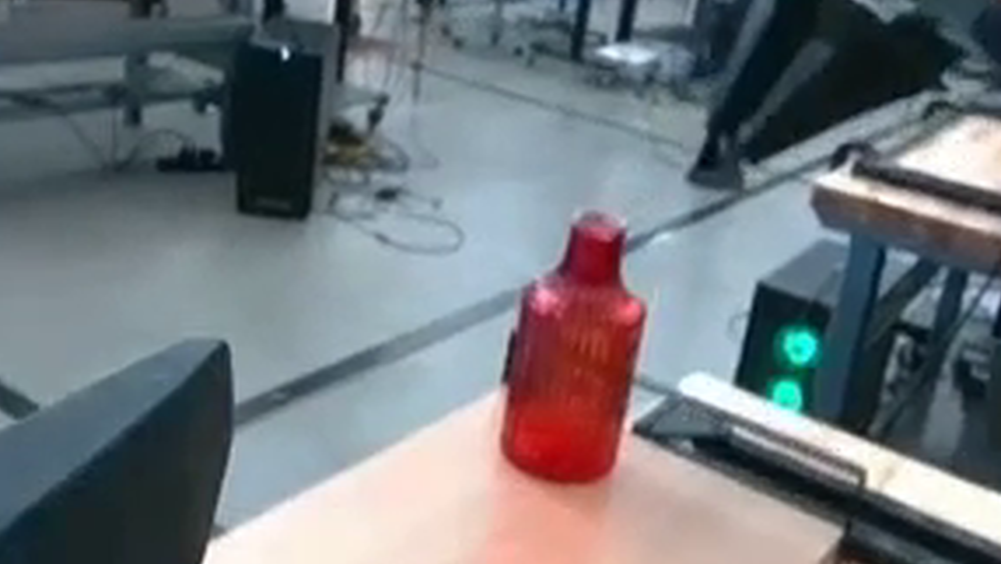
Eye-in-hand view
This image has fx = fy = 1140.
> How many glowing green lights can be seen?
Two
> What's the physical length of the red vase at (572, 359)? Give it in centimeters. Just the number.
13.2
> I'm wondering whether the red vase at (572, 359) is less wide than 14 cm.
Yes
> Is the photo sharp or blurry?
Somewhat blurry
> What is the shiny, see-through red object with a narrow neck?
It is a red bottle or vase standing on the corner of a table.
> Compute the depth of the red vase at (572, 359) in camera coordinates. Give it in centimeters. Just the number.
52.8
